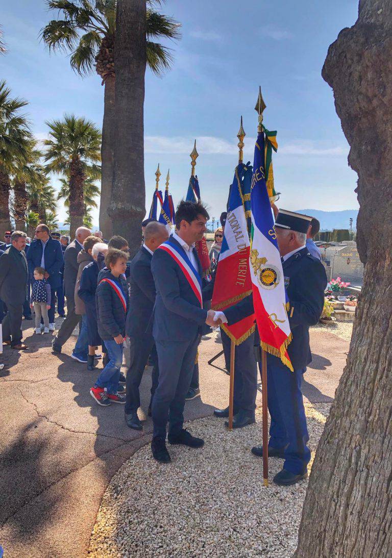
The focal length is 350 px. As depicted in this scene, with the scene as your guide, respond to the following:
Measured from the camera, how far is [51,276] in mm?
8016

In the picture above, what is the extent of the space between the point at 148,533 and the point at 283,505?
991 millimetres

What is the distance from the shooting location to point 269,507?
2.55 meters

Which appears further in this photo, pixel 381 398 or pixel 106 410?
pixel 106 410

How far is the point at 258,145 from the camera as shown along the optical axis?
2979 mm

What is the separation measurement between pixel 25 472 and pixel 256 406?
8.18 feet

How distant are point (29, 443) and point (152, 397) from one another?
123cm

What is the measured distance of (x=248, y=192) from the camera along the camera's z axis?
3.94 meters

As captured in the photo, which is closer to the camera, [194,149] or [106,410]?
[106,410]

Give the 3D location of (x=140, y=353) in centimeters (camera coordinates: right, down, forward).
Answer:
(-59, 80, 376)

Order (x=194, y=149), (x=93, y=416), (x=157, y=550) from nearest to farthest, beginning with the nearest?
(x=157, y=550)
(x=93, y=416)
(x=194, y=149)

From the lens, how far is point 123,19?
718 centimetres

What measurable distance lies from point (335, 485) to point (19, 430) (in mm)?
3233

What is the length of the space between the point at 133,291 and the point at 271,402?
70.1 inches

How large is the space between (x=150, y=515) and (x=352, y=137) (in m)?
2.66

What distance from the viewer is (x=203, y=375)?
5.40 meters

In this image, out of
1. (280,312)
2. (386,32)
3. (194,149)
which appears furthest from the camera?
(194,149)

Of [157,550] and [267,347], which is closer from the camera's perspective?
[157,550]

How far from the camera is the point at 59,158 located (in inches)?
719

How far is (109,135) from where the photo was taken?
10.6 metres

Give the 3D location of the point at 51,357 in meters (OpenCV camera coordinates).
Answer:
(-2.51, 1.36, 6.07)

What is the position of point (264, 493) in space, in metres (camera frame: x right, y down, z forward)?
(0.53, 1.65, 2.69)

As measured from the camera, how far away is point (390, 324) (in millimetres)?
1495
